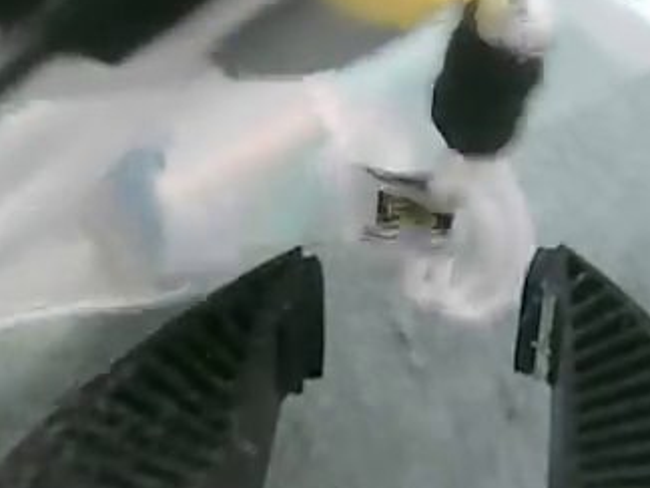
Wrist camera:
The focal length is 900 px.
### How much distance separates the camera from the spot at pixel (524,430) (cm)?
32.5 centimeters

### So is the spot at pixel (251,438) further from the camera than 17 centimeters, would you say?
no

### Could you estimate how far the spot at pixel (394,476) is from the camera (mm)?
314 millimeters

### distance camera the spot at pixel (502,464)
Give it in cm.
32.1 centimeters

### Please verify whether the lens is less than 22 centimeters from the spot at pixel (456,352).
no

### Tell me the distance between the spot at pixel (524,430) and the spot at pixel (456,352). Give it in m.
0.036 meters

